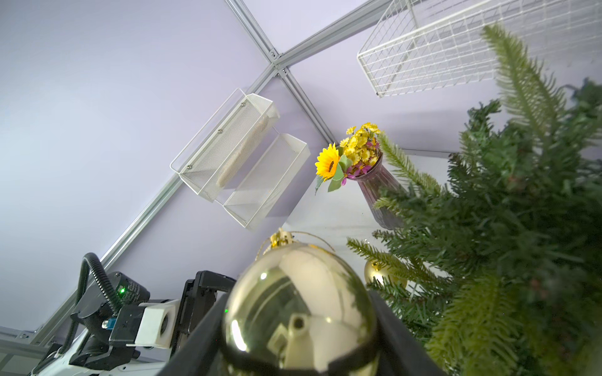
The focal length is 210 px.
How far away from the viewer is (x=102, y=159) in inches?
22.15

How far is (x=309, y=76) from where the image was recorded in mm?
715

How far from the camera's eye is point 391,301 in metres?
0.22

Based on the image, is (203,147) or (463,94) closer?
(463,94)

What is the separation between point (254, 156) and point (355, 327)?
0.73 metres

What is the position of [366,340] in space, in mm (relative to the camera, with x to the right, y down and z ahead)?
(21, 44, 64)

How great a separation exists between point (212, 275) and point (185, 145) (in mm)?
480

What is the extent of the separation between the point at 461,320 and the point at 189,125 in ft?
2.37

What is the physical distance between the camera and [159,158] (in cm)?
62.7

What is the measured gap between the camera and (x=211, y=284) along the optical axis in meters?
0.29

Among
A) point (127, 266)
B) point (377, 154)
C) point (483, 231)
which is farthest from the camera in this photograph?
point (127, 266)

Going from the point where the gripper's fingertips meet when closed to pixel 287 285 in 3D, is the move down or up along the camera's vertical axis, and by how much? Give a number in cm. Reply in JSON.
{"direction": "up", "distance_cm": 2.0}

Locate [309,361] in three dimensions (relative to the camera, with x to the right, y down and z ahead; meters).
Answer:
(0.003, 0.045, 0.057)

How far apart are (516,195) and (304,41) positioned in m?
0.61

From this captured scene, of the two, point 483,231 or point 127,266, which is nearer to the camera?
point 483,231

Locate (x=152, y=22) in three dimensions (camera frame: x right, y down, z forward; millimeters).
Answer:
(-391, -405, 565)

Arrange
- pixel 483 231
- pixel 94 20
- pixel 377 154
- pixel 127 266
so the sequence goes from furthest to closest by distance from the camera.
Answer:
1. pixel 127 266
2. pixel 94 20
3. pixel 377 154
4. pixel 483 231

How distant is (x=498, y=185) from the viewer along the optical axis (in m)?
0.12

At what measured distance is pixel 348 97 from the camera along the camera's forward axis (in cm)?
67.7

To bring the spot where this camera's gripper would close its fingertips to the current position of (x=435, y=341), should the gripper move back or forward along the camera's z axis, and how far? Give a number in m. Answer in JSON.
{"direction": "forward", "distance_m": 0.038}

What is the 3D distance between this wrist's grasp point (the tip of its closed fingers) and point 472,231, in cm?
10.8

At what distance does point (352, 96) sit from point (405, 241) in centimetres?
56.7

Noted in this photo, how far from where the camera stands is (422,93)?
50.5cm

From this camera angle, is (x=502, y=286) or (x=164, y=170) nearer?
(x=502, y=286)

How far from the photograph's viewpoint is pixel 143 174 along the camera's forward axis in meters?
0.61

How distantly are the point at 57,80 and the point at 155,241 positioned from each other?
44.5 cm

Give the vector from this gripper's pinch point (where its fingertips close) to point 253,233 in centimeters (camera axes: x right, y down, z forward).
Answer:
(-17.5, 13.2, 74.0)
